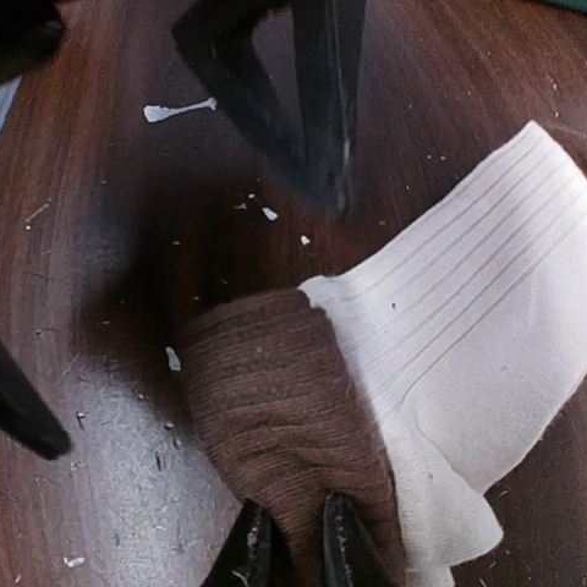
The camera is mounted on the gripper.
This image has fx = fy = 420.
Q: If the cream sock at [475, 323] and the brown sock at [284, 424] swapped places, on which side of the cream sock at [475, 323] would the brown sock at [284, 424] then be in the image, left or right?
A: right
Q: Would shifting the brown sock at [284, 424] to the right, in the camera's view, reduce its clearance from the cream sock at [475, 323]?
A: yes
